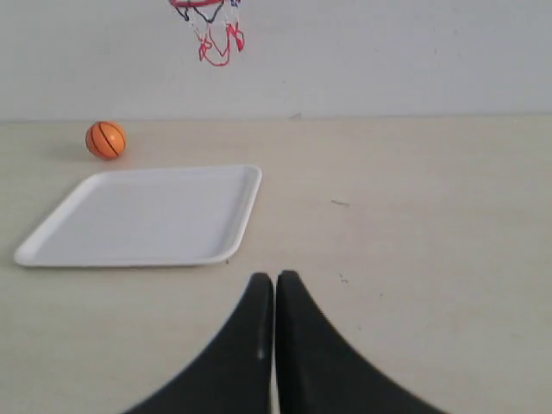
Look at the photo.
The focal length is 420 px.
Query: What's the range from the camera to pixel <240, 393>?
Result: around 63 mm
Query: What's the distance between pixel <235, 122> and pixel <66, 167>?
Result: around 277 mm
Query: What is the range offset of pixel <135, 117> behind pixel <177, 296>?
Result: around 404 mm
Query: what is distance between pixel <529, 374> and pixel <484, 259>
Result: around 115 mm
